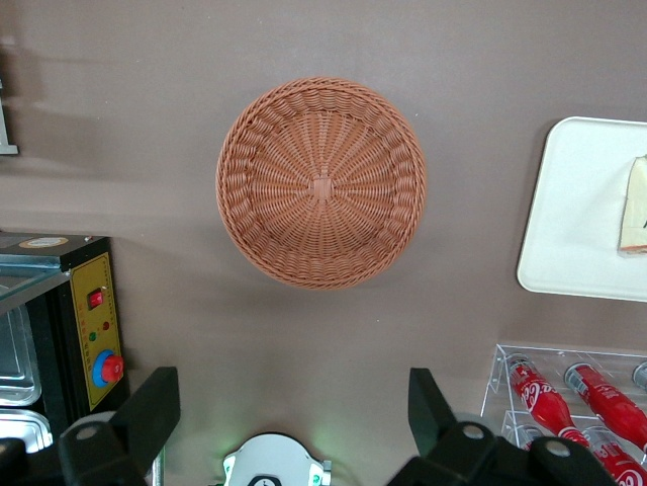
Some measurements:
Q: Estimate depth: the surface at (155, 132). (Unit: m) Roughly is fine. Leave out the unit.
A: 0.59
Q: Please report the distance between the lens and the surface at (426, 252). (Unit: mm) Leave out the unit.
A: 619
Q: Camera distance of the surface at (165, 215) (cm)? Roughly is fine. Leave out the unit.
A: 62
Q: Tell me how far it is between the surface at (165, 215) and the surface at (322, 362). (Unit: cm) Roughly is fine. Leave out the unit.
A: 36
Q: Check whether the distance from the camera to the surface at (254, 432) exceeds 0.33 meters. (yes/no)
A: yes
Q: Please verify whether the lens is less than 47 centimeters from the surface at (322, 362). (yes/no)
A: no
